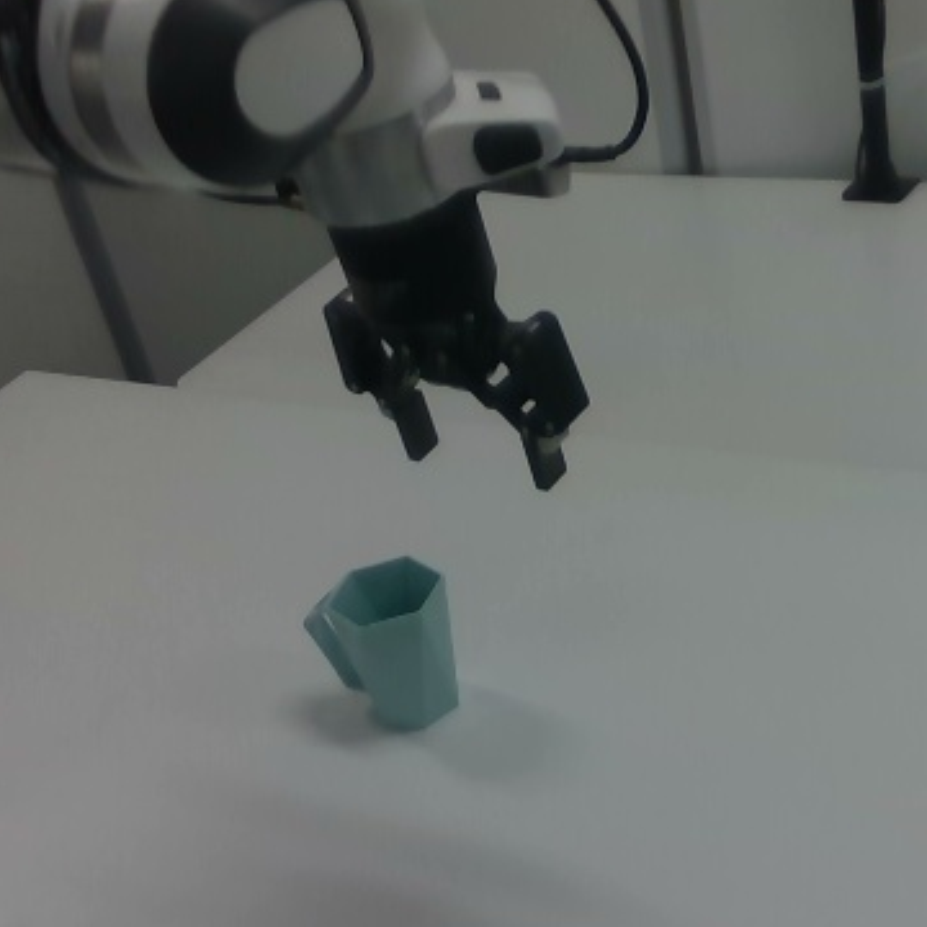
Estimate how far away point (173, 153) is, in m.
0.61
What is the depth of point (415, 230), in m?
0.74
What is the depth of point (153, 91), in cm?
59.7
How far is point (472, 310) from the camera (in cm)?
77.1
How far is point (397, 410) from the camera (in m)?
0.86
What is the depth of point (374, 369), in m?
0.86
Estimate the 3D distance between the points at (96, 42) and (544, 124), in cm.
20.5
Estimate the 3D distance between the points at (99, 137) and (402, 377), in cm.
23.2
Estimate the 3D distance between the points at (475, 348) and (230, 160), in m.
0.19
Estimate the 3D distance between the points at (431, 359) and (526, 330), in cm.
7.2
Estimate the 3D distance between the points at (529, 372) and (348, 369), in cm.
13.1
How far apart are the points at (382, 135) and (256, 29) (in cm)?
10.2
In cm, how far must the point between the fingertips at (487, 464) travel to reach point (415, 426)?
4.7
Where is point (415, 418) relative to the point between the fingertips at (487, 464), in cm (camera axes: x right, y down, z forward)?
-4.1, -2.6, 0.8
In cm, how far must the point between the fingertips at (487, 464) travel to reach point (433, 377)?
6.6
